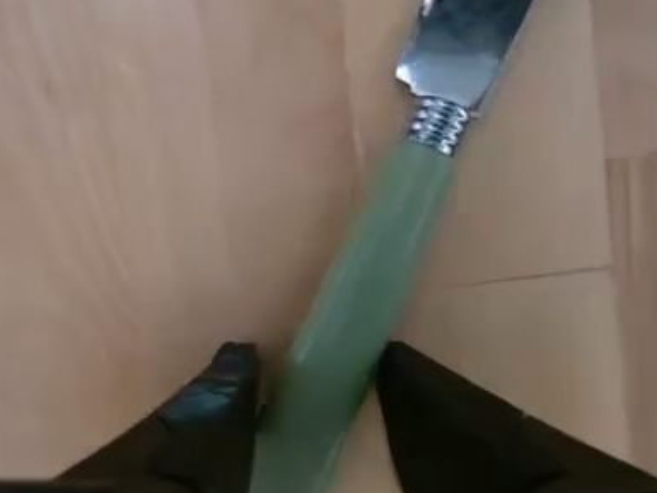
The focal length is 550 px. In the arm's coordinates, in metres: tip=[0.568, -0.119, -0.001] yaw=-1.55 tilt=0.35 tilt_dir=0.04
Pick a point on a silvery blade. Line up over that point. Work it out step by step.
Silvery blade: pixel (470, 40)
Going straight down, the gripper lands at: (321, 375)
Error right in the picture: about 0.025 m
Error up in the picture: about 0.060 m
Picture right, in the arm's axes = (cos(yaw), sin(yaw)) = (cos(-1.55), sin(-1.55)) = (0.021, -1.000)
Picture up, in the arm's axes = (-sin(yaw), cos(yaw)) = (1.000, 0.021)
Move = error right * picture right + error up * picture up = 0.025 * (0.021, -1.000) + 0.060 * (1.000, 0.021) = (0.061, -0.024) m
Goal = tip + move = (0.568, -0.119) + (0.061, -0.024) = (0.629, -0.143) m
Length of the move = sqrt(0.061^2 + (-0.024)^2) = 0.066 m
Lined up already (within 0.02 m)? 0.066 >= 0.02, so no
